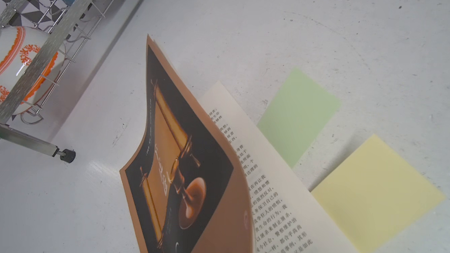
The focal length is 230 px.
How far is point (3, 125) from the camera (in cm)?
24.8
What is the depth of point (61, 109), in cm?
35.9
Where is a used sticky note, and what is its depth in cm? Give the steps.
Position in the image: (301, 108)
Endpoints: (272, 145), (319, 85)
Size in pixels = √((319 − 272)² + (145 − 85)²) = 76 px
True size ≈ 6.5 cm
Depth = focal length × true size ÷ size in pixels = 230 × 6.5 ÷ 76 = 19.7 cm
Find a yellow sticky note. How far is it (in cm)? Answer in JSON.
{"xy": [374, 195], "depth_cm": 15.5}
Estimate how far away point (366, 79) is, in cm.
18.8
